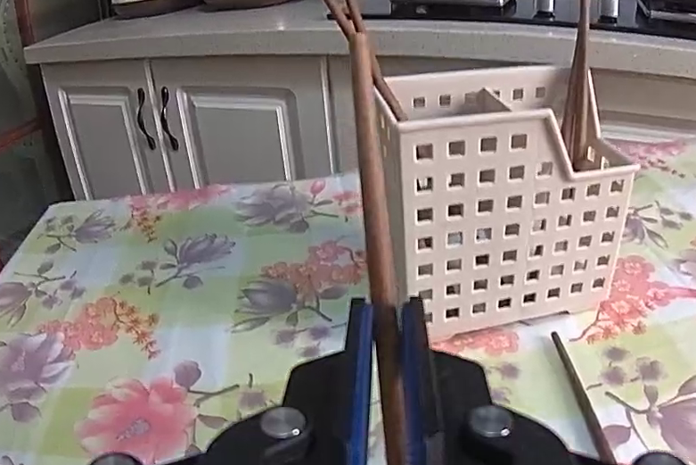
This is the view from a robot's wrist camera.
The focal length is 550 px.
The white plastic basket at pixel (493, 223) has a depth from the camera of 30.0cm.
